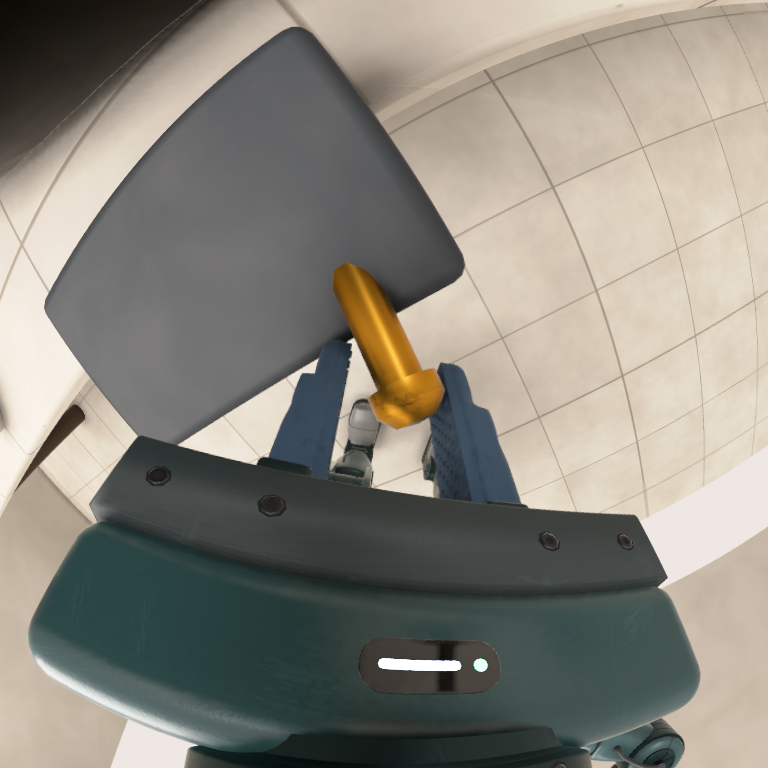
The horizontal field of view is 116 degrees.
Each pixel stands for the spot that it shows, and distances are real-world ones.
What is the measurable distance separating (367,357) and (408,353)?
0.56 inches

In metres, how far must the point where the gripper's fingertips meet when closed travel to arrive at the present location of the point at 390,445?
1.064

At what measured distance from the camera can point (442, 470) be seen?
11.6 centimetres

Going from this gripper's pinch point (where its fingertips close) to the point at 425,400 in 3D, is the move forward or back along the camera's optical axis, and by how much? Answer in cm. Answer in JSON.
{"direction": "back", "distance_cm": 3.2}

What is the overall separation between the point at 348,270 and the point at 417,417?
5.7 cm

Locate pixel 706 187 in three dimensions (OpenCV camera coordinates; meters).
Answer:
(0.908, -0.553, 0.686)

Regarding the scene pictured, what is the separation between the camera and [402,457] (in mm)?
1218

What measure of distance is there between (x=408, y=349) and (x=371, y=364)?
0.54 inches

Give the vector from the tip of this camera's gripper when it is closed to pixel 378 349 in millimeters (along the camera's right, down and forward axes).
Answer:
(-5, -7, -26)

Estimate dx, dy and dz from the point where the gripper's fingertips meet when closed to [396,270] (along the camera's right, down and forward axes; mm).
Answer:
(2, -36, -22)

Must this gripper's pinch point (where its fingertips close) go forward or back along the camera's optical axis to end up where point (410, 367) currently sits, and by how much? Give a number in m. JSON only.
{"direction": "back", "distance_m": 0.027}

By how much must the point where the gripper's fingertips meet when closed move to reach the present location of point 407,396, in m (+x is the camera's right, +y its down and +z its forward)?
(0.004, 0.008, -0.033)

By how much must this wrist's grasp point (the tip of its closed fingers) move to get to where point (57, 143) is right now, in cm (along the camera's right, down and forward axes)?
(-26.2, -18.6, 2.3)

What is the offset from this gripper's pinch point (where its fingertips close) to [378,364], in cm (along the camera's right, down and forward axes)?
(-0.5, -0.2, -2.6)

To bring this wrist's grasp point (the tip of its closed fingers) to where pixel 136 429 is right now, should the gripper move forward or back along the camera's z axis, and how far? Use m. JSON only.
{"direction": "forward", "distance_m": 0.030}

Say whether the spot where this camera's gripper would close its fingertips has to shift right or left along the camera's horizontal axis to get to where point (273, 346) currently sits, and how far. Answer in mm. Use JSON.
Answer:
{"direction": "left", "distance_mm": 48}

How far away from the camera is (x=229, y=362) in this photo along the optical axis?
0.509 feet

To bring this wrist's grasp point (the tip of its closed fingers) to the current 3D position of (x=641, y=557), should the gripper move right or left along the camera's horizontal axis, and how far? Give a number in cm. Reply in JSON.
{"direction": "right", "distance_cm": 5.1}

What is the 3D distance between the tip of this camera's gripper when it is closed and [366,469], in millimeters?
676

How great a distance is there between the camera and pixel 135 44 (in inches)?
4.64
